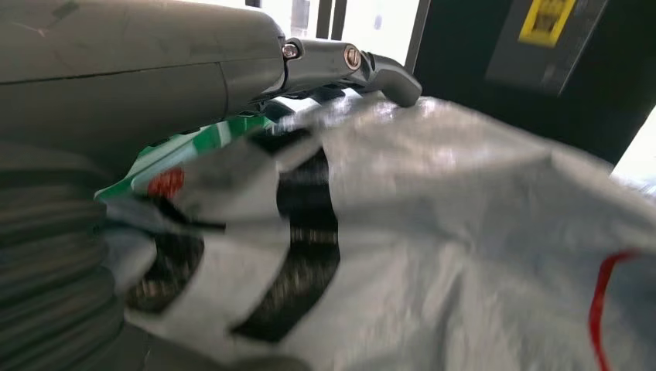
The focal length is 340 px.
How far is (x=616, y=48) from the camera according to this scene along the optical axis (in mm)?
211

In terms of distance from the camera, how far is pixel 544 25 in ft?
0.71

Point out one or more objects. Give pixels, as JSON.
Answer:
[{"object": "parcel", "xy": [464, 233]}]
